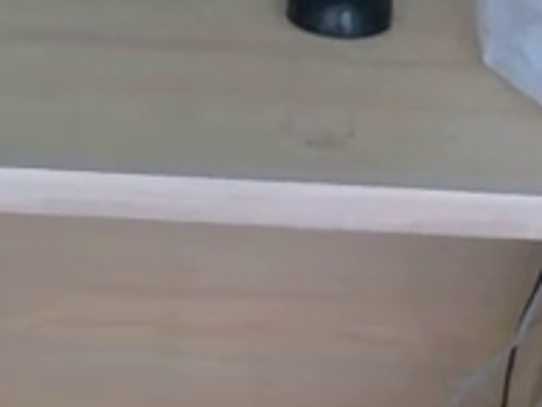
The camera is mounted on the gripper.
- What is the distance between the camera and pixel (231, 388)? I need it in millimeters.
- Relative to the camera, pixel (231, 388) sits at a depth of 1005 mm.
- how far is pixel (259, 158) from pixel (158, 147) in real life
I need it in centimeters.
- The Euclidean distance from pixel (158, 147) to pixel (259, 158) measures 3.7 cm.
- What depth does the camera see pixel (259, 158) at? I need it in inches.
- From the lens, pixel (259, 158) is about 13.0 in away.
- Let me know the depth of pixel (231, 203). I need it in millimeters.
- Seen from the camera, pixel (231, 203) lies at a depth of 317 mm.
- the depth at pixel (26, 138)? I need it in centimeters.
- The camera is separated from pixel (26, 138) by 33.0 cm.
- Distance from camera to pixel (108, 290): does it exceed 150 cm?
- no
